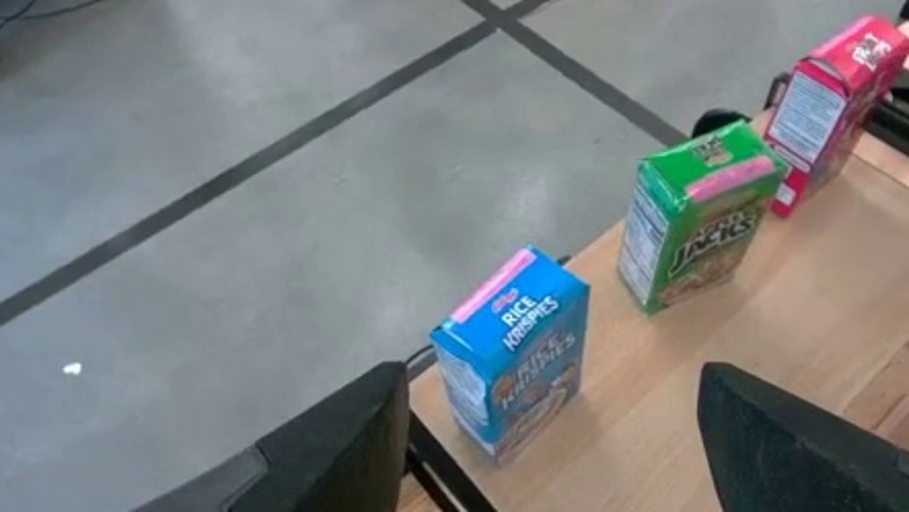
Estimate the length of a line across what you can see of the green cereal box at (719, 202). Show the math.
Physical size ≈ 10.9 cm
Edge pixels: (622, 248), (784, 172)
Size in the image = √((784 − 622)² + (248 − 172)²) = 179 px
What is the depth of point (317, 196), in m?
1.89
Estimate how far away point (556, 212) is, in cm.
182.2
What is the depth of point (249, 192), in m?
1.91
